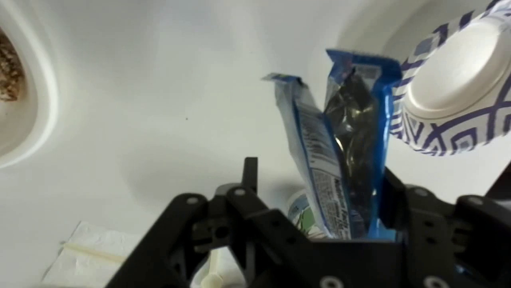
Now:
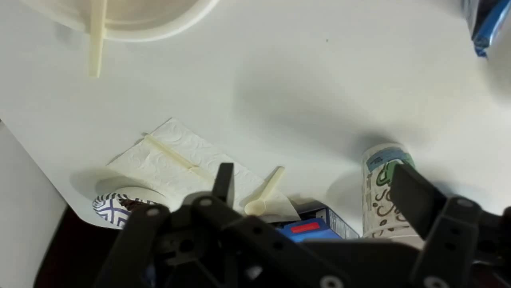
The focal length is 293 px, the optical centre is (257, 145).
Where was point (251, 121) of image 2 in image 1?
[160, 204]
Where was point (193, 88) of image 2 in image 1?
[86, 190]
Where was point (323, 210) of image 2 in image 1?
hidden
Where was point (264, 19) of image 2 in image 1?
[117, 115]
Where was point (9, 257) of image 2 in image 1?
out of view
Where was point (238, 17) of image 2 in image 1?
[93, 120]
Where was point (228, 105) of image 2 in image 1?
[128, 196]
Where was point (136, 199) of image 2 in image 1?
out of view
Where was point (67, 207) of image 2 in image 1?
out of view
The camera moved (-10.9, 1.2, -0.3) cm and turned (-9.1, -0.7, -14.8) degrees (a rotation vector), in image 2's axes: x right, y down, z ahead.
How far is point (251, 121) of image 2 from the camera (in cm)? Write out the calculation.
In image 1: (160, 204)
Lens distortion: small
Corrected for the turn = (160, 204) rotated by (9.1, 0.7, 14.8) degrees = (159, 131)
Parallax in x = 159 − 251 = -92 px
Pixels from centre = 159 − 257 = -98 px
Depth = (focal length × move right − pixels from centre × move ahead) / parallax = (293 × (-10.9) − (-98) × (-0.3)) / (-92) = (-3193.7 − 29.4) / (-92) = -3223.1 / (-92) = 35.0 cm
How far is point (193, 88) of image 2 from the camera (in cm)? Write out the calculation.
In image 1: (86, 190)
Lens distortion: small
Corrected for the turn = (86, 190) rotated by (9.1, 0.7, 14.8) degrees = (91, 99)
Parallax in x = 91 − 193 = -102 px
Pixels from centre = 91 − 257 = -166 px
Depth = (focal length × move right − pixels from centre × move ahead) / parallax = (293 × (-10.9) − (-166) × (-0.3)) / (-102) = (-3193.7 − 49.8) / (-102) = -3243.5 / (-102) = 31.8 cm
